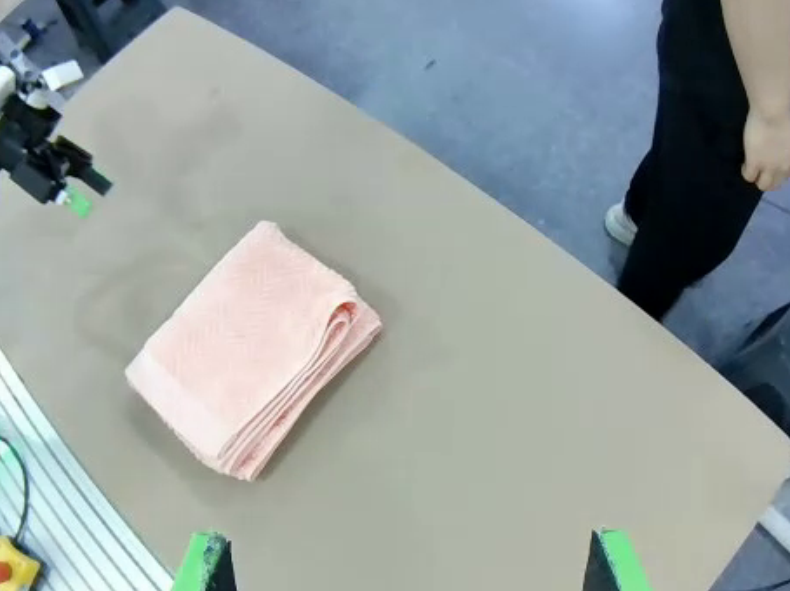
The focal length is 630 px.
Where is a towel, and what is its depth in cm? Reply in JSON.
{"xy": [254, 348], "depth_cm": 68.9}
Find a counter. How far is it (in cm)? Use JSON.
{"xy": [522, 424], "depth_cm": 68.7}
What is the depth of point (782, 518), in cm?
138.7
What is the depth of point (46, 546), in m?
0.877
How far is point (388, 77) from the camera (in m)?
1.919
